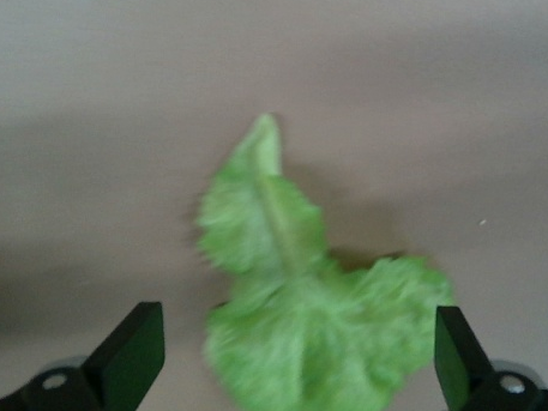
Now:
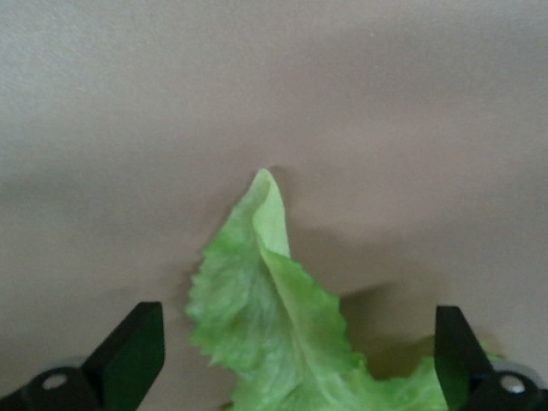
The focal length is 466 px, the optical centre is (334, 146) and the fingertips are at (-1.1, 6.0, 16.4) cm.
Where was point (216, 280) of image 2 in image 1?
[222, 199]
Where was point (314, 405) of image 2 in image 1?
[291, 304]
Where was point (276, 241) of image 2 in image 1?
[272, 170]
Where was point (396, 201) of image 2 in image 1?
[365, 146]
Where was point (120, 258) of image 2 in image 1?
[146, 180]
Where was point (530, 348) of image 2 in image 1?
[459, 267]
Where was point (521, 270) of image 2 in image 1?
[455, 206]
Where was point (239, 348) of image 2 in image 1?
[237, 254]
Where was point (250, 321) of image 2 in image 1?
[247, 233]
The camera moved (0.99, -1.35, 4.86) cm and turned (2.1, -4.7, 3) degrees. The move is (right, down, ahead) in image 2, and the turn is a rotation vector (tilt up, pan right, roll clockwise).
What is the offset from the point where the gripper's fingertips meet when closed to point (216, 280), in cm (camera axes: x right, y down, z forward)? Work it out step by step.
Match in image 1: (222, 199)
Lens distortion: small
Corrected for the turn = (222, 199) rotated by (-2.1, 4.7, -3) degrees = (265, 220)
Parallax in y = 220 - 280 = -60 px
Pixels from centre = 220 - 146 = 74 px
Depth = (focal length * move down - pixels from centre * move ahead) / parallax = (466 * (-1.35) - 74 * 4.86) / (-60) = (-629.1 - 359.64) / (-60) = -988.74 / (-60) = 16.5 cm
Right of the camera = (x - centre x) * depth / focal length = (216 - 334) * 16.5 / 466 = -4.2 cm
Down from the camera = (y - centre y) * depth / focal length = (280 - 146) * 16.5 / 466 = 4.7 cm
From the fingertips = (right, down, depth) - fingertips = (-4.2, 4.7, 16.5) - (-1.1, 6.0, 16.4) = (-3.1, -1.3, 0.1) cm
If I closed now, would that point be between the fingertips? maybe
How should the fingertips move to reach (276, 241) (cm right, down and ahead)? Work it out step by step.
Match in image 1: (272, 170)
Lens distortion: small
Corrected for the turn = (272, 170) rotated by (-2.1, 4.7, -3) degrees = (312, 189)
Parallax in y = 189 - 241 = -52 px
Pixels from centre = 189 - 146 = 43 px
Depth = (focal length * move down - pixels from centre * move ahead) / parallax = (466 * (-1.35) - 43 * 4.86) / (-52) = (-629.1 - 208.98) / (-52) = -838.08 / (-52) = 16.1 cm
Right of the camera = (x - centre x) * depth / focal length = (276 - 334) * 16.1 / 466 = -2.0 cm
Down from the camera = (y - centre y) * depth / focal length = (241 - 146) * 16.1 / 466 = 3.3 cm
From the fingertips = (right, down, depth) - fingertips = (-2.0, 3.3, 16.1) - (-1.1, 6.0, 16.4) = (-0.9, -2.7, -0.3) cm
If I closed now, would that point be between the fingertips? no
